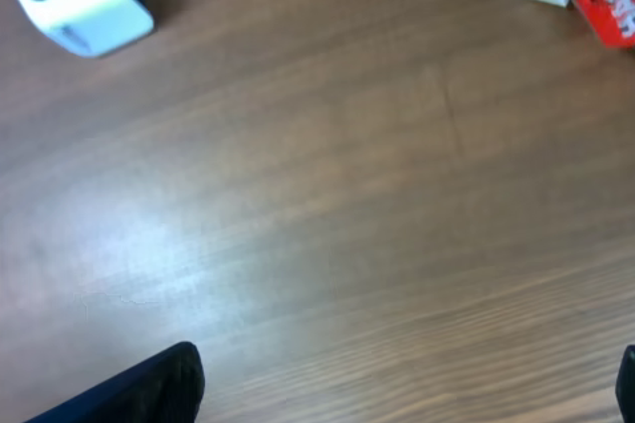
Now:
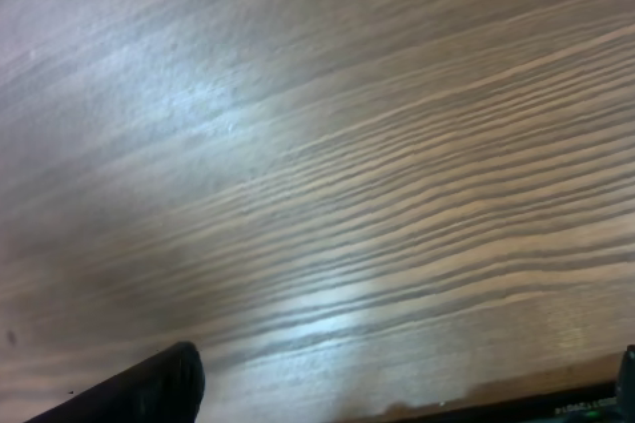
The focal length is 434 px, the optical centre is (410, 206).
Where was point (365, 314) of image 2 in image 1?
out of view
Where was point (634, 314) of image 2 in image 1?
out of view
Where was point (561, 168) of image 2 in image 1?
[502, 370]
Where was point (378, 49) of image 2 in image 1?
[379, 285]
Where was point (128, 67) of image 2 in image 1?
[199, 285]
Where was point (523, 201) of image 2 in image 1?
[478, 394]
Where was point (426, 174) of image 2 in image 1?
[408, 372]
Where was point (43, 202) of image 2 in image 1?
[93, 386]
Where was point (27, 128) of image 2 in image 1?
[104, 324]
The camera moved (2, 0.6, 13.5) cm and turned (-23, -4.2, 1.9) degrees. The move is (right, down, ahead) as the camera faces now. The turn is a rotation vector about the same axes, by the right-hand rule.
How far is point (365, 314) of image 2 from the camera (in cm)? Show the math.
Match in image 1: out of view, so can't triangulate
Depth by eye ≈ 32.5 cm
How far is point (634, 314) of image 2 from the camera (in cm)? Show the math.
Match in image 1: out of view, so can't triangulate
Depth by eye ≈ 28.9 cm
